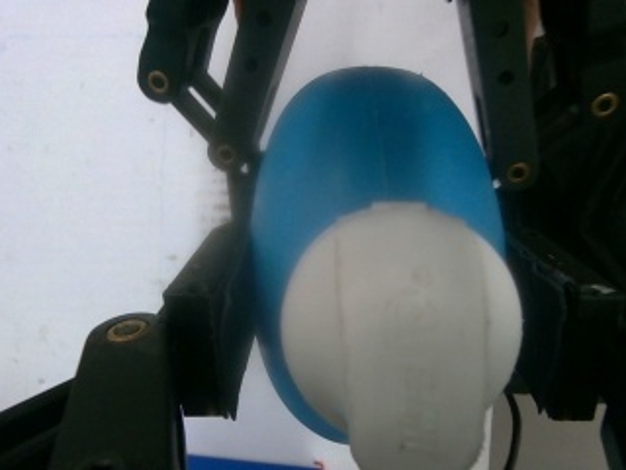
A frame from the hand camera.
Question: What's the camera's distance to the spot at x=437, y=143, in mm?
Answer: 79

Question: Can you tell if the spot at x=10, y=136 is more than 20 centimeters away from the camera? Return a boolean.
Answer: true

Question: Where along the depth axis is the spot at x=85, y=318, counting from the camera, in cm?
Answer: 39.9

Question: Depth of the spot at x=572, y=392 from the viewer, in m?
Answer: 0.090

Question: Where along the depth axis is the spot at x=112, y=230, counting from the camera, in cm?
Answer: 39.5

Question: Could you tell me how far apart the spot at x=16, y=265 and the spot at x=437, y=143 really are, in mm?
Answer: 448

